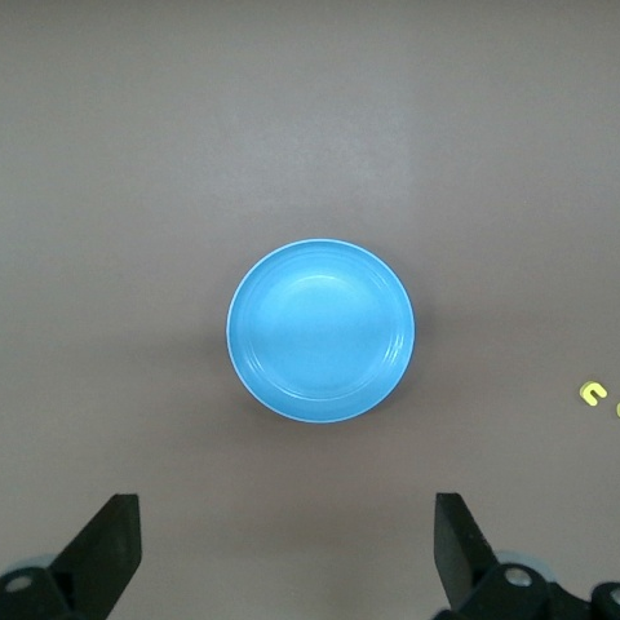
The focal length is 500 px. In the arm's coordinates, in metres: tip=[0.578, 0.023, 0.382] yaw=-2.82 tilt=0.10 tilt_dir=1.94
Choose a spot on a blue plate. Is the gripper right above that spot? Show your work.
Blue plate: at (320, 317)
Spot straight below the gripper: (308, 306)
Offset right in the image ~ 0.012 m
Offset up in the image ~ -0.011 m
Image right, in the arm's axes = (cos(yaw), sin(yaw)) = (cos(-2.82), sin(-2.82)) = (-0.949, -0.316)
Image up, in the arm's axes = (-sin(yaw), cos(yaw)) = (0.316, -0.949)
Move = offset right * image right + offset up * image up = 0.012 * (-0.949, -0.316) + (-0.011) * (0.316, -0.949) = (-0.015, 0.007) m
Goal = tip + move = (0.578, 0.023) + (-0.015, 0.007) = (0.563, 0.030) m
Distance to move = sqrt((-0.015)**2 + 0.007**2) = 0.017 m
Lined up (within 0.02 m)? 0.017 < 0.02, so yes
